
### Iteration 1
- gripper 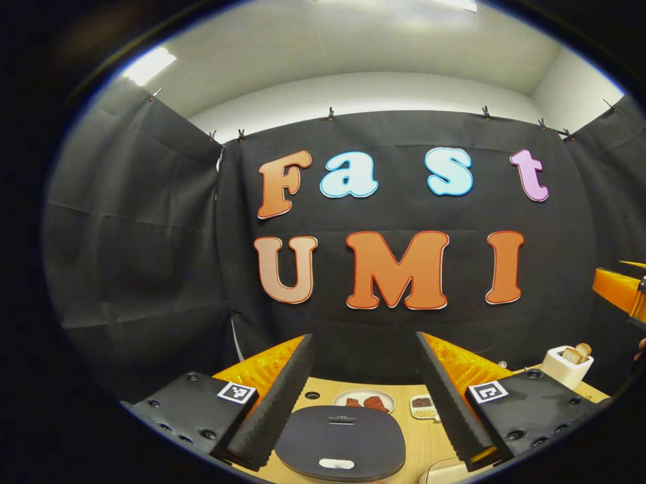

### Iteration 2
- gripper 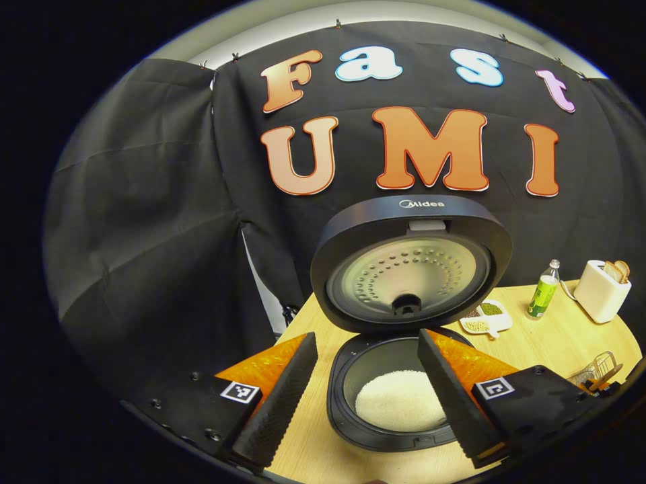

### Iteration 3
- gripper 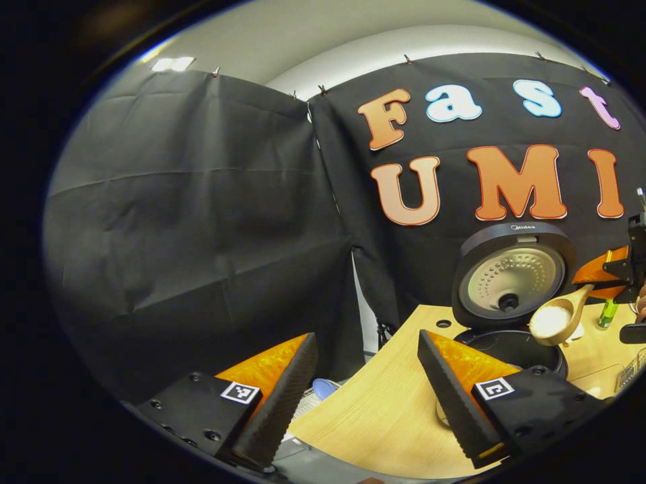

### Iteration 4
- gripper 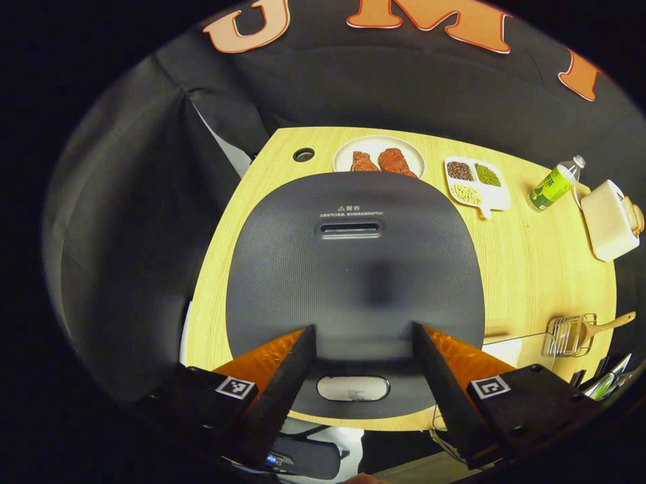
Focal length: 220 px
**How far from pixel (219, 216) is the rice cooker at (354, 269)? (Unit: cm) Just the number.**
100.4

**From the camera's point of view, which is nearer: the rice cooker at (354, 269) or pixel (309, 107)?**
rice cooker at (354, 269)

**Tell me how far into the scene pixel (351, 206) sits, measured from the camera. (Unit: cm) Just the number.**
18.8

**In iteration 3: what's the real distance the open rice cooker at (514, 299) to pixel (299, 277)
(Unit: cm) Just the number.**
73.2

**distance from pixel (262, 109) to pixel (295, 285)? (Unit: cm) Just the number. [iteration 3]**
93.7

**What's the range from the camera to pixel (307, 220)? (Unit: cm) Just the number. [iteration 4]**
19.0

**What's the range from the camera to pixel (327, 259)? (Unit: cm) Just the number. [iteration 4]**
17.0

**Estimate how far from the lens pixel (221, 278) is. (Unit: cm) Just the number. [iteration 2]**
83.5

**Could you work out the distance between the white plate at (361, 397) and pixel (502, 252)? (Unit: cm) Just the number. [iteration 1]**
77.2

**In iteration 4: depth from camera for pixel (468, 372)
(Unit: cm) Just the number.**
6.9

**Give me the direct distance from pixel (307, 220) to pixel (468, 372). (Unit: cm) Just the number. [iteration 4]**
17.5

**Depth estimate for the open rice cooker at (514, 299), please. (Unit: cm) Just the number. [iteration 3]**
25.9

